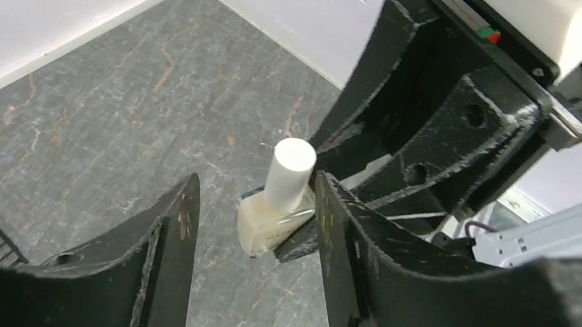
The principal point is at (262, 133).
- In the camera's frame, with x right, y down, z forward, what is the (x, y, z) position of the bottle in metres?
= (0.004, 0.033, 0.171)
